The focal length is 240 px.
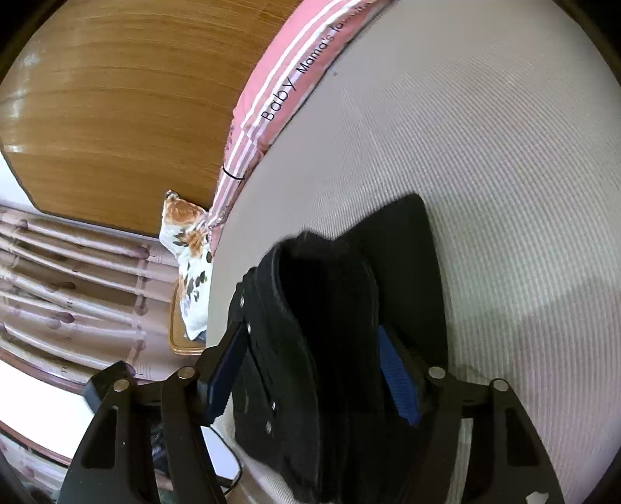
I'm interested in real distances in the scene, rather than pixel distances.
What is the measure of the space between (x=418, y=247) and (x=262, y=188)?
0.369m

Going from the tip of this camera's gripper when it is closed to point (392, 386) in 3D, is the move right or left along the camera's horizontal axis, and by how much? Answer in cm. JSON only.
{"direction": "right", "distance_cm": 3.1}

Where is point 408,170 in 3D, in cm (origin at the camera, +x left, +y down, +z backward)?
(-6.7, -6.3, -14.3)

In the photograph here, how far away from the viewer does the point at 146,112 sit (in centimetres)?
46.1

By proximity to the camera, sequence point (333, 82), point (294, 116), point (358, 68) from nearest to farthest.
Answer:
1. point (358, 68)
2. point (333, 82)
3. point (294, 116)

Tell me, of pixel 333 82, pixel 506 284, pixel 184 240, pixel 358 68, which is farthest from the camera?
pixel 184 240

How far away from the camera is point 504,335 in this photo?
0.075 m

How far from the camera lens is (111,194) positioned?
0.744m

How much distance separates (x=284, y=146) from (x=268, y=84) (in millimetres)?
118

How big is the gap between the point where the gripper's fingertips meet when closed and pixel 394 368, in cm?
5.6

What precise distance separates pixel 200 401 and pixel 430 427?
70 mm

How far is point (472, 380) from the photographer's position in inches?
3.24

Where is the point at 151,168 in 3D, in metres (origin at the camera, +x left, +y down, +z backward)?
(0.565, -0.341, -0.677)

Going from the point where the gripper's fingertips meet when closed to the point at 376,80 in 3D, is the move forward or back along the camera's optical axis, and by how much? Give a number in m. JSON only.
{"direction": "forward", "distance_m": 0.056}

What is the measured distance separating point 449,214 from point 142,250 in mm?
1376

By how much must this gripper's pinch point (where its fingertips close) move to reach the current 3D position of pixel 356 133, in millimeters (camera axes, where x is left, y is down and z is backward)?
(-44, -161, -73)

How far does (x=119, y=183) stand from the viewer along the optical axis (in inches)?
27.56

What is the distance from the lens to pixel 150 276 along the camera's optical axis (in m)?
1.083

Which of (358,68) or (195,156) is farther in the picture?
(195,156)

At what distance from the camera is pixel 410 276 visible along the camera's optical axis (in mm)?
117

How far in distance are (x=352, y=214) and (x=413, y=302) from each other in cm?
9.8

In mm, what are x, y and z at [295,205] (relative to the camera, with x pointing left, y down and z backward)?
(17, -71, -287)

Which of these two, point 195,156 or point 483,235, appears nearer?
point 483,235

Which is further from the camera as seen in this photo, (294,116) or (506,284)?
(294,116)

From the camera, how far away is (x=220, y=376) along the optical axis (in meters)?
0.074

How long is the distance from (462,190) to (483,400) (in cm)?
10.4

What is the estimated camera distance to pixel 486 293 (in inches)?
3.49
